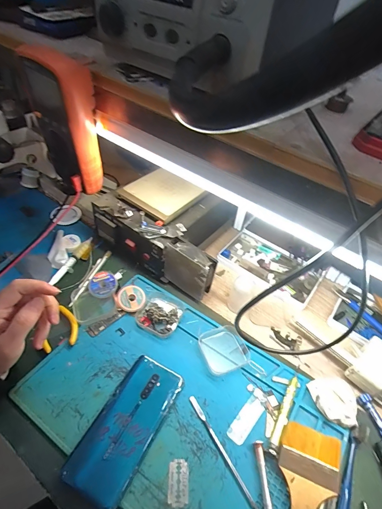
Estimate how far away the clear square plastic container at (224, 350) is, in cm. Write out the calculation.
Edges: (214, 329), (234, 371)
Actual size ≈ 6.8 cm
Size in pixels = sqrt((234 - 214)^2 + (371 - 329)^2) = 47 px
Focal length ≈ 300 px
Depth = focal length * actual size / size in pixels = 300 * 6.8 / 47 = 43.4 cm
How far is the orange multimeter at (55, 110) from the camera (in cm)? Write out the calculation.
Edges: (47, 47), (90, 194)
Actual size ≈ 21.6 cm
Size in pixels = sqrt((90 - 47)^2 + (194 - 47)^2) = 153 px
Depth = focal length * actual size / size in pixels = 300 * 21.6 / 153 = 42.4 cm
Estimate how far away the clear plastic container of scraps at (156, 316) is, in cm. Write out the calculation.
Edges: (143, 306), (175, 329)
Actual size ≈ 6.1 cm
Size in pixels = sqrt((175 - 143)^2 + (329 - 306)^2) = 39 px
Depth = focal length * actual size / size in pixels = 300 * 6.1 / 39 = 46.9 cm
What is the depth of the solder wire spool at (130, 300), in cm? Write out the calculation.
Edges: (115, 299), (146, 298)
Actual size ≈ 4.9 cm
Size in pixels = sqrt((146 - 115)^2 + (299 - 298)^2) = 31 px
Depth = focal length * actual size / size in pixels = 300 * 4.9 / 31 = 47.4 cm
